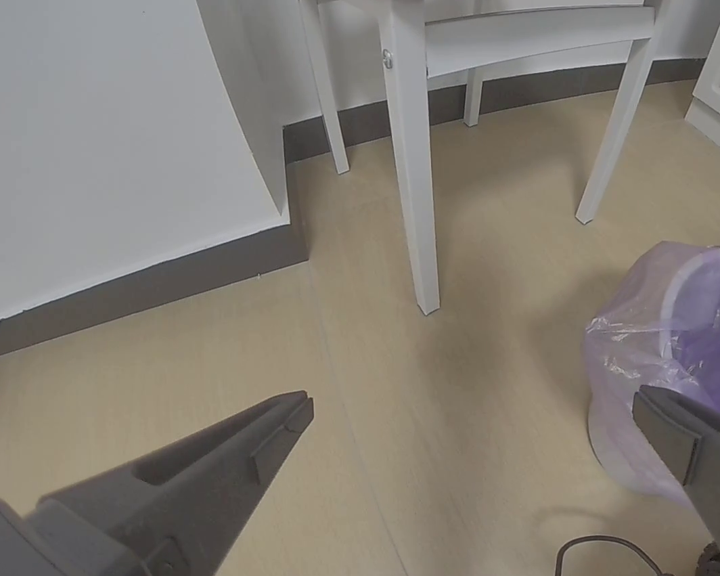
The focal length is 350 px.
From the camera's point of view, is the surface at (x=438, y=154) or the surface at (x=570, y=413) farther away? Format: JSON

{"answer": "surface at (x=438, y=154)"}

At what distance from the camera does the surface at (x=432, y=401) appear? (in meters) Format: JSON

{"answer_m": 0.447}

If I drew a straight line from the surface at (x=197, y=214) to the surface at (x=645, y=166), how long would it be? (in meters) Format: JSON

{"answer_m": 0.881}

